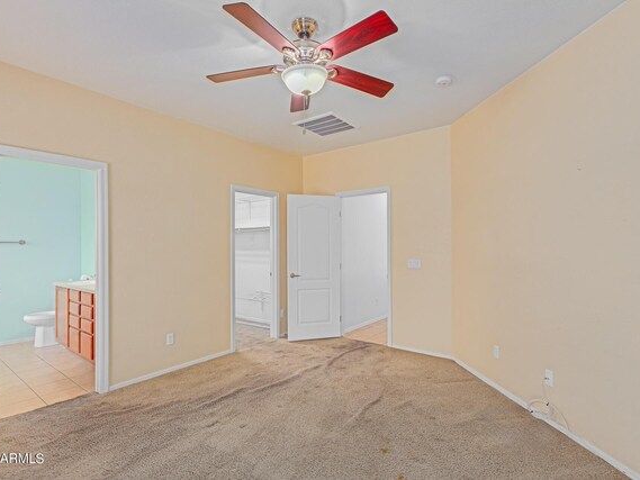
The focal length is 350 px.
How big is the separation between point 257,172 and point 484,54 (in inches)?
118

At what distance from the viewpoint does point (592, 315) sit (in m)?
2.16

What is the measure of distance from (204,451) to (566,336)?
2.53m

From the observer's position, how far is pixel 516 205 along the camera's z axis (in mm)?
2866

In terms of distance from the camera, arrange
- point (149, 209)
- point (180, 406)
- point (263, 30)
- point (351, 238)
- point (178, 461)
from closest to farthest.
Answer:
point (263, 30) → point (178, 461) → point (180, 406) → point (149, 209) → point (351, 238)

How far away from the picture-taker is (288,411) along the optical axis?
108 inches

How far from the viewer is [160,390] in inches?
125

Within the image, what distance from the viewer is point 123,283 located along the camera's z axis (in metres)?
3.28

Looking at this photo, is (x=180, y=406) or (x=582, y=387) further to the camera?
(x=180, y=406)

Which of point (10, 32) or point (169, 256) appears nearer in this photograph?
point (10, 32)

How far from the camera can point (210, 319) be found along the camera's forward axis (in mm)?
4051

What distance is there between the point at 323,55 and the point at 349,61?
742 mm

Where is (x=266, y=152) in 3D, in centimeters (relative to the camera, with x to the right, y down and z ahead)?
(-74, -120, 478)

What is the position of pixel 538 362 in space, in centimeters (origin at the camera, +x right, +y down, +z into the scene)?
(166, 93, 262)

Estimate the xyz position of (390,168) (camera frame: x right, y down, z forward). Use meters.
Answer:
(0.91, -0.92, 4.43)

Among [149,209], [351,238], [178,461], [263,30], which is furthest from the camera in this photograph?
[351,238]

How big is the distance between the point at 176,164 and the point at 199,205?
0.50 metres

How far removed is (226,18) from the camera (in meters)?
2.08

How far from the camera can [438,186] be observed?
4066 mm

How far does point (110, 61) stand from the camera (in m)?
2.57

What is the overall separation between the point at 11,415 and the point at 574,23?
4.81 m

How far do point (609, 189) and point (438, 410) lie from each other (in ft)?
6.45

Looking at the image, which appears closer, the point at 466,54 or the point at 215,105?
the point at 466,54
